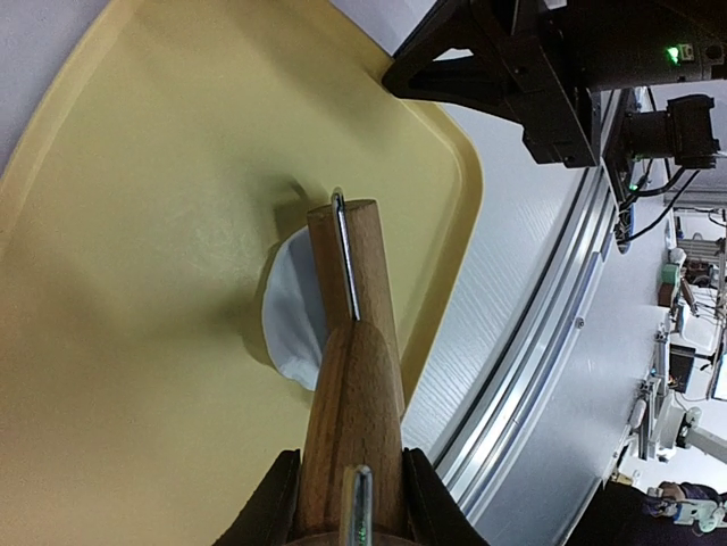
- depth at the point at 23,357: 11.1 centimetres.
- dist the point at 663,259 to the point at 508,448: 62.1 centimetres.
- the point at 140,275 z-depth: 13.8 centimetres.
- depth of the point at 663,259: 61.4 centimetres.
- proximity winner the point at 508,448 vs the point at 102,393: The point at 102,393.
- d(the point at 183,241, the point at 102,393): 7.3 centimetres.
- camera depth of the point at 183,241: 14.8 centimetres.
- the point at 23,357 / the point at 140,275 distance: 6.2 centimetres.
